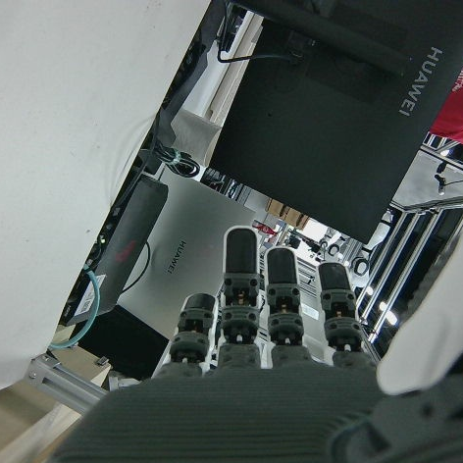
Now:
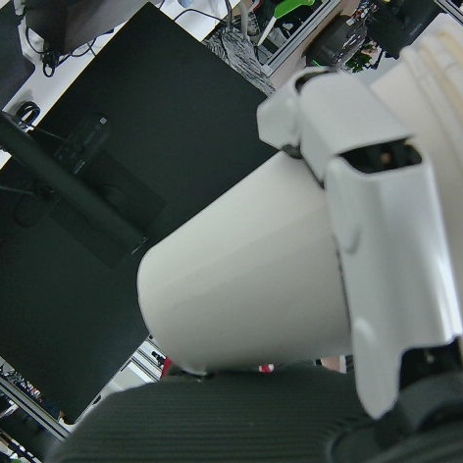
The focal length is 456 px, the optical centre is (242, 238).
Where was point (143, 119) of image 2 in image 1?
out of view
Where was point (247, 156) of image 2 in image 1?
out of view
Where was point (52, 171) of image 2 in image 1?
[318, 21]
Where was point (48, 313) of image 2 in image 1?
[323, 159]
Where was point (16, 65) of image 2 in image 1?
out of view
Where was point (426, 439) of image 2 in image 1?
on the gripper
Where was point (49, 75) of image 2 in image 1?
out of view
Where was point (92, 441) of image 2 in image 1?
on the gripper
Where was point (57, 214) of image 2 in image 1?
[311, 72]
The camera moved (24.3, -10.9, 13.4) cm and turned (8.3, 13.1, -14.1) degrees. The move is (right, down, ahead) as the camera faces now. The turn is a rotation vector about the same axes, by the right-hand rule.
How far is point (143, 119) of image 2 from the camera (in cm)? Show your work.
Same point in image 1: out of view, so can't triangulate
Estimated depth ≈ 62.6 cm
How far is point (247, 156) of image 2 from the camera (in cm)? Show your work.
Same point in image 1: out of view, so can't triangulate
Estimated depth ≈ 62.2 cm
